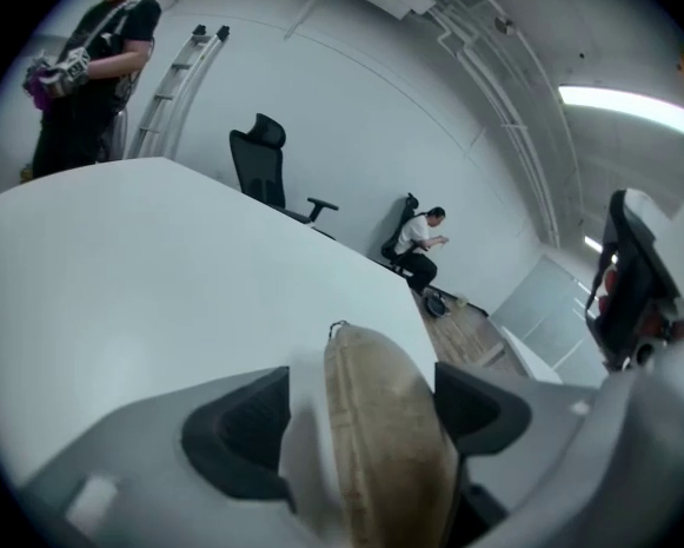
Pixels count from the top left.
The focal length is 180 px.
Looking through the camera, the seated person at <418, 238> is about 5.6 ft away.
The distance between the lens and the spot at pixel <299, 137> is 4.9 ft.
By my estimate, the spot at pixel <289, 147> is 5.1 ft from the camera.
